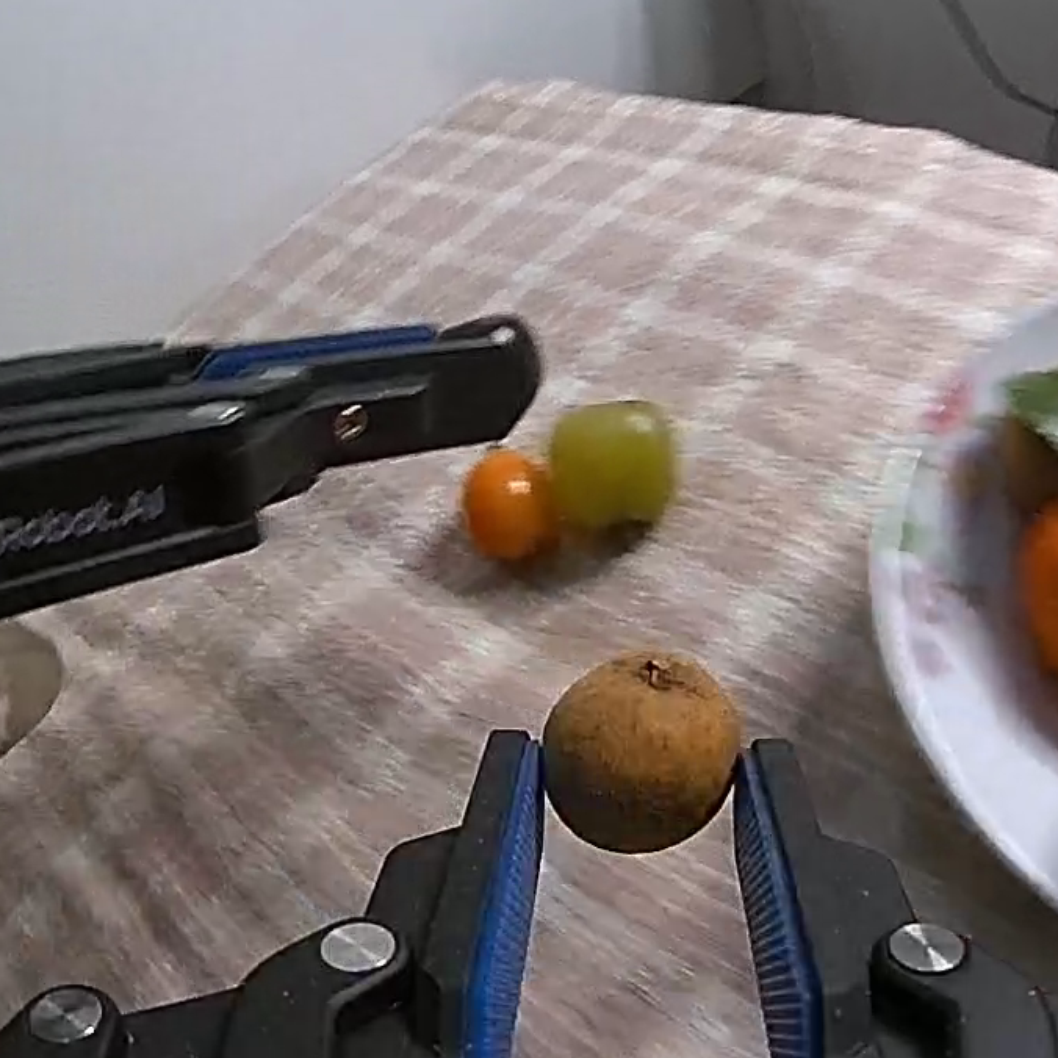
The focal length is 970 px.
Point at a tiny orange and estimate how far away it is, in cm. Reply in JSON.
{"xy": [512, 517], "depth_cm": 23.5}
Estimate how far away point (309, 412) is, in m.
0.137
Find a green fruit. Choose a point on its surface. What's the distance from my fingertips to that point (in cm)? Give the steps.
Where the fingertips would meet: at (635, 786), depth ≈ 12.9 cm
Green fruit: at (617, 446), depth ≈ 22.9 cm
Ahead = object depth - fingertip depth = 22.9 - 12.9 = 10.0 cm
Right of the fingertips ≈ -0.3 cm
Down from the fingertips ≈ -5.4 cm
Straight-line distance = √(ahead² + right² + down²) = √(10.0² + (-0.3)² + (-5.4)²) = 11.4 cm
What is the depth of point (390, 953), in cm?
7.7
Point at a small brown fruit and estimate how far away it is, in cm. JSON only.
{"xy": [642, 736], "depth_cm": 11.3}
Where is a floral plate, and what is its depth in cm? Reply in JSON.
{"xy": [1043, 764], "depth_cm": 15.0}
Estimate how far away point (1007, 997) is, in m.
0.070
